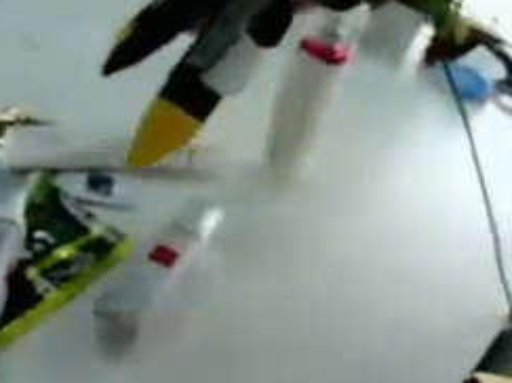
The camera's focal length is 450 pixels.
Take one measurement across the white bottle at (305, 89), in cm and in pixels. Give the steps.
Actual span ≈ 4.4 cm
Edge pixels: (282, 80), (331, 100)
Apparent span = sqrt((331 - 282)^2 + (100 - 80)^2) = 53 px
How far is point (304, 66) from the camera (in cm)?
34.6
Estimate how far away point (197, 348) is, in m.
0.245
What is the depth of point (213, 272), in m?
0.296
